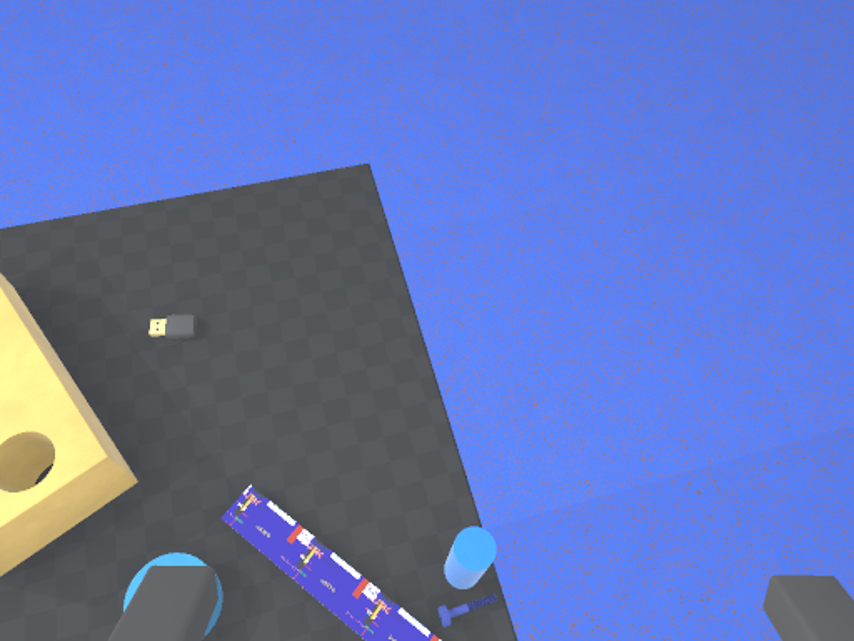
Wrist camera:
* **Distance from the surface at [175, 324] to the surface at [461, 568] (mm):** 277
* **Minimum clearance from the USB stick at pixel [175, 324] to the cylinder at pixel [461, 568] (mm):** 245
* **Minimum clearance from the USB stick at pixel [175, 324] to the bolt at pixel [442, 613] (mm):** 261
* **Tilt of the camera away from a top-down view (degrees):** 29
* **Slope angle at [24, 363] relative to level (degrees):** 0
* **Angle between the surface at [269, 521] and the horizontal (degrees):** 0
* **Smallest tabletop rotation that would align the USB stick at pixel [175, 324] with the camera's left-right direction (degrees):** 5
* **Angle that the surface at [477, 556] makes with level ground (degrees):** 0
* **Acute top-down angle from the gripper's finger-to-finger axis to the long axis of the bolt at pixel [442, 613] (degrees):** 20
